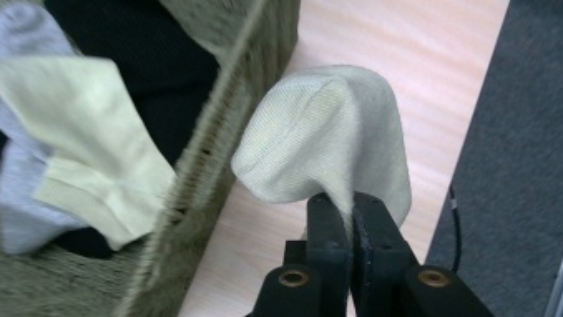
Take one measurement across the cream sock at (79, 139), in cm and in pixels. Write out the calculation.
True span ≈ 14.2 cm
Edge pixels: (34, 57), (134, 239)
Apparent span = √((134 − 34)² + (239 − 57)²) = 208 px
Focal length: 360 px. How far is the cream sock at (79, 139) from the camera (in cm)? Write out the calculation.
Depth = focal length × true span ÷ apparent span = 360 × 14.2 ÷ 208 = 24.6 cm
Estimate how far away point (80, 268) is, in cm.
27.2
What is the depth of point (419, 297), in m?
0.067
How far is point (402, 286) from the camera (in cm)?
7.3
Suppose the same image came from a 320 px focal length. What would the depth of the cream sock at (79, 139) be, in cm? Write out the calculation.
Depth = focal length × true span ÷ apparent span = 320 × 14.2 ÷ 208 = 21.8 cm
